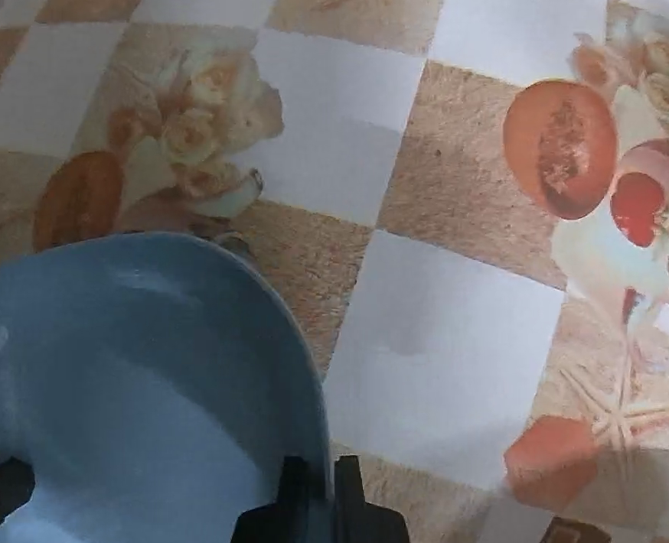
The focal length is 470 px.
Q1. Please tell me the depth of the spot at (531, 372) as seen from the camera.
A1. 13.1 cm

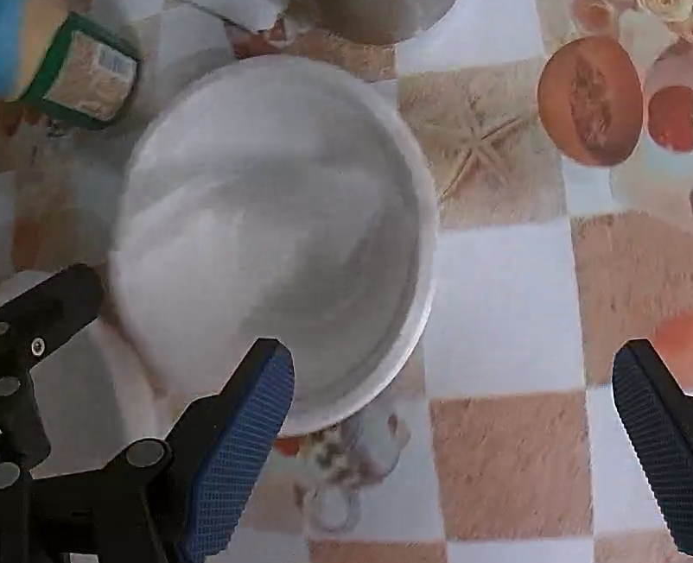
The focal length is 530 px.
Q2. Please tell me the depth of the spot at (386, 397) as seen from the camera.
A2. 21.2 cm

